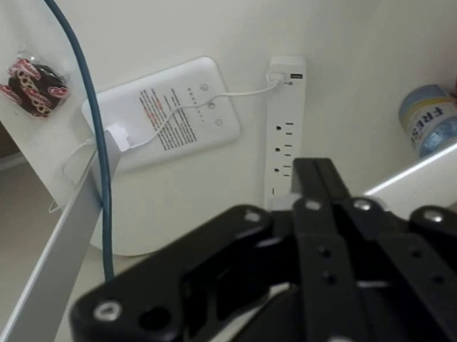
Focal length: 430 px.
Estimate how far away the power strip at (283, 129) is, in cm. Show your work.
Real span: about 4.1 cm
Opposite edges: (267, 129), (302, 130)
Span in the image = sqrt((302 - 267)^2 + (130 - 129)^2) = 35 px
Depth = focal length * real span / span in the image = 430 * 4.1 / 35 = 50.4 cm
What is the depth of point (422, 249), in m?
0.10
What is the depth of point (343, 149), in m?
0.54
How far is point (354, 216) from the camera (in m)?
0.12
